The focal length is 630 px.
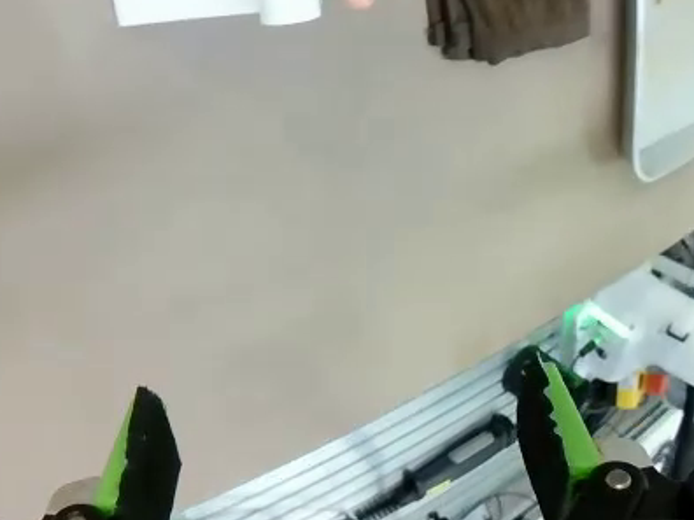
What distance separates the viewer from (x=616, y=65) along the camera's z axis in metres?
0.533

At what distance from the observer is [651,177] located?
588 mm

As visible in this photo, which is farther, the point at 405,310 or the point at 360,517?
the point at 360,517

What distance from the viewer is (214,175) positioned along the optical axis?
35.9 centimetres

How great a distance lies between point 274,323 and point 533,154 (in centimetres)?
25.9

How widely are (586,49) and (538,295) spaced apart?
0.237 metres

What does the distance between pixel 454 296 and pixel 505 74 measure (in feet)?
0.614

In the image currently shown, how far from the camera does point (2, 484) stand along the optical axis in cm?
35.6

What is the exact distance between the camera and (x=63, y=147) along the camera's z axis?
11.91 inches

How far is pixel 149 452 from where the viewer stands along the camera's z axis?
122mm

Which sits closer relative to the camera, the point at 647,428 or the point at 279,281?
the point at 279,281

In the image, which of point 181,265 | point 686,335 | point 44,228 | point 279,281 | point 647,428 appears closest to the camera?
point 44,228

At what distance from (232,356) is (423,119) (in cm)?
20.9

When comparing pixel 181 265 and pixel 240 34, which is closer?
pixel 240 34

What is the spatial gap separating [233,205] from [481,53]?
0.203 meters

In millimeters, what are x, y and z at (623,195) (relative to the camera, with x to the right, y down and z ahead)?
(291, -66, 621)

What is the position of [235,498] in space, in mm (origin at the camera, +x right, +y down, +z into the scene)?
(-124, 272, 677)

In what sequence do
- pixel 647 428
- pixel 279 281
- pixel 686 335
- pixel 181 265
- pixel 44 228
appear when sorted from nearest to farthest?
pixel 44 228, pixel 181 265, pixel 279 281, pixel 686 335, pixel 647 428

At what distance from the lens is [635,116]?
1.767 ft

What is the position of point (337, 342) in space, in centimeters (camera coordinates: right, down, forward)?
(-0.7, 6.2, 46.8)

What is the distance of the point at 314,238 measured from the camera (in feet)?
1.373

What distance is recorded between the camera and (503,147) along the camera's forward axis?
487 mm

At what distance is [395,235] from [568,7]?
0.747 ft
